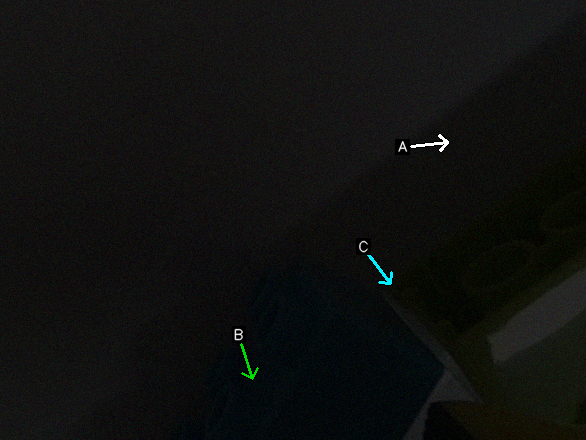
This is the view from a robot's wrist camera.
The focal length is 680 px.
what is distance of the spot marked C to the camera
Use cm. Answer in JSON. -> {"value_cm": 13.1}
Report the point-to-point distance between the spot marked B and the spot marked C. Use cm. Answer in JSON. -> {"value_cm": 3.5}
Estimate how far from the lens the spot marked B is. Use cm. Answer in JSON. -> {"value_cm": 10.9}
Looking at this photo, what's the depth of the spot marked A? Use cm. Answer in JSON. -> {"value_cm": 12.8}
